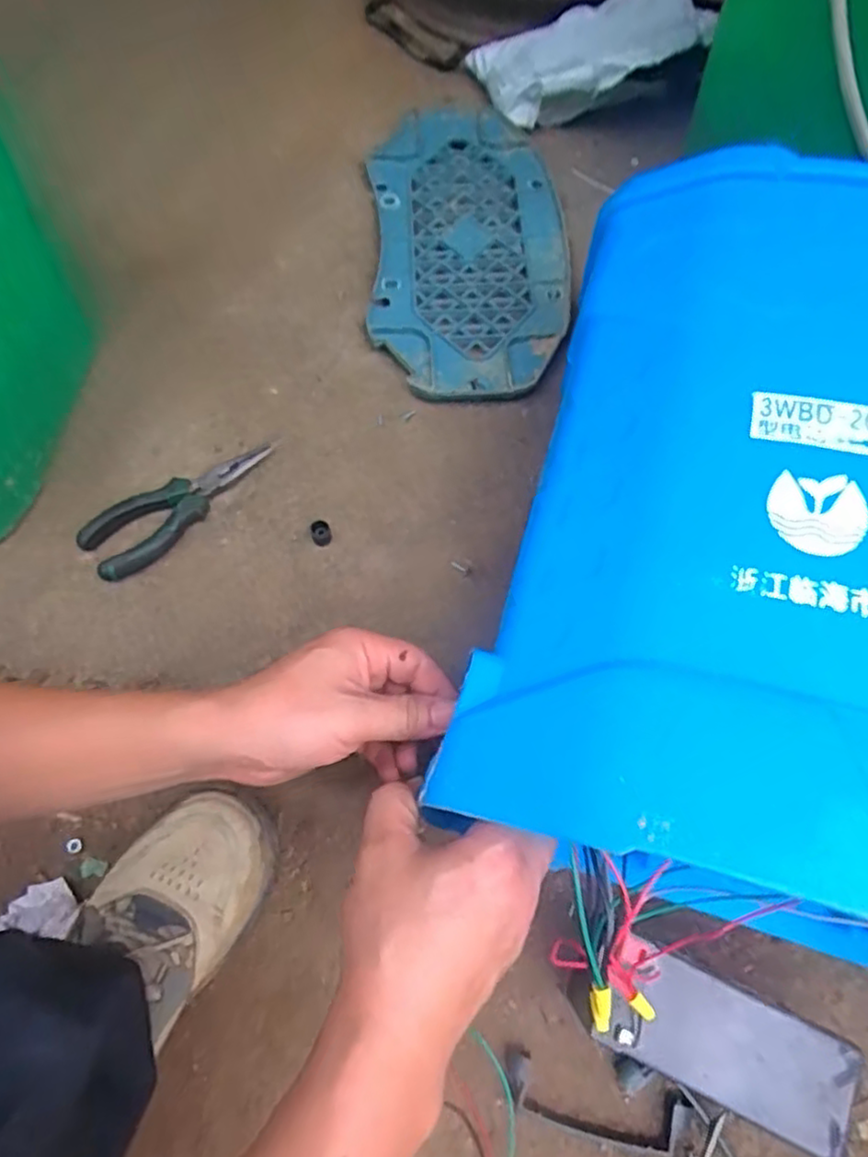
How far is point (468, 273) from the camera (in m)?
0.625
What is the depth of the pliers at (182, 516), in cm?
52.1
